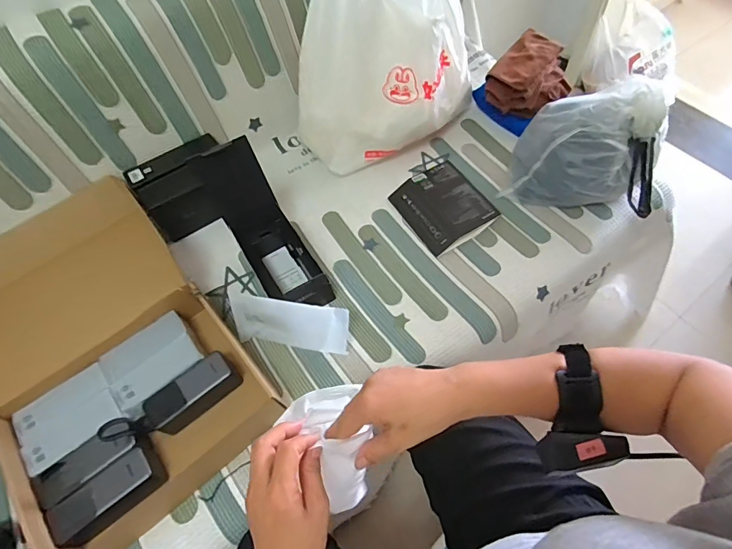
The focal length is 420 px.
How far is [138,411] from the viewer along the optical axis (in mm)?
690

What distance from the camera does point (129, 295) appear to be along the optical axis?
941mm

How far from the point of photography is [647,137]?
0.734m

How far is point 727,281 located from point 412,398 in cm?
127.1

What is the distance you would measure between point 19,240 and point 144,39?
18.33 inches

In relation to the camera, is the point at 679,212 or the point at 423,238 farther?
the point at 679,212

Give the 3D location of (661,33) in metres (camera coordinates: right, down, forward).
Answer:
(1.059, -0.863, 1.415)

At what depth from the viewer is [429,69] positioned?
0.759 metres

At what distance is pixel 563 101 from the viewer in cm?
77.3

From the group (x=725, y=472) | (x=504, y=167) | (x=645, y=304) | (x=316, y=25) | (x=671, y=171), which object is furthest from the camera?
(x=671, y=171)

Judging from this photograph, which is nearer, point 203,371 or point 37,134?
point 203,371

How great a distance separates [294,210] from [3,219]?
507 millimetres

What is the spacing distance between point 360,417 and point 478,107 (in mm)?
842

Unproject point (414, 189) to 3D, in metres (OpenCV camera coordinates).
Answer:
(0.102, -0.173, 0.863)

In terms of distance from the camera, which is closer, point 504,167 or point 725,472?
point 725,472

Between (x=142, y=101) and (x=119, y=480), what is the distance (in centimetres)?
64.6

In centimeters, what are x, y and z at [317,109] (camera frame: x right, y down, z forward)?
(-9.2, -32.4, 85.1)

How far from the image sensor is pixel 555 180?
77.6cm

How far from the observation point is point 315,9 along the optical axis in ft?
2.540

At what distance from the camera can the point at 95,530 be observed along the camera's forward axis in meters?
0.607

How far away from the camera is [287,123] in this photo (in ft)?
3.288

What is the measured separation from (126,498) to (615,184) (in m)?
0.929

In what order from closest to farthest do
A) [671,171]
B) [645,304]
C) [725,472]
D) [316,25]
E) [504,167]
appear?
[725,472] < [316,25] < [504,167] < [645,304] < [671,171]
